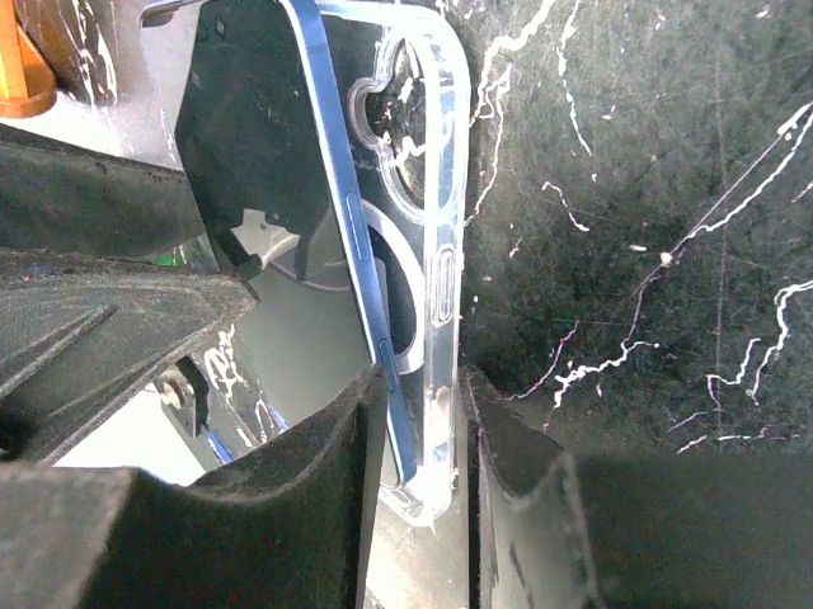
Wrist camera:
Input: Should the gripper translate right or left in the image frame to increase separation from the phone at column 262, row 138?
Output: right
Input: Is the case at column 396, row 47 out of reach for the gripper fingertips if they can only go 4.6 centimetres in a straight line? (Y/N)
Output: Y
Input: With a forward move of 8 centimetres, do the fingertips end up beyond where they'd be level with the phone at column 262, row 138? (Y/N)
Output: Y
